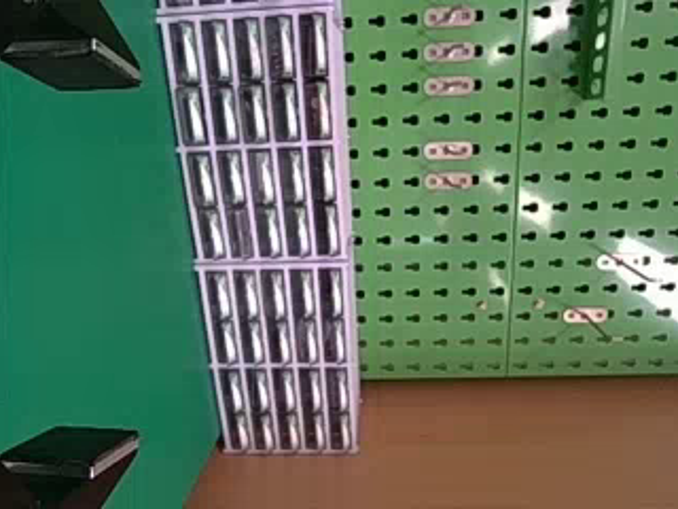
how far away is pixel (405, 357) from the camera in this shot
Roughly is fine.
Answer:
That's 86 cm.
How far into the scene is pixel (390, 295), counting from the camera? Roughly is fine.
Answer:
84 cm from the camera.
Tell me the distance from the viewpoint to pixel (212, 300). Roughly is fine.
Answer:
70 cm.
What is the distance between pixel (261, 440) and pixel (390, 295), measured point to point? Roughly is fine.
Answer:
I'd say 33 cm.
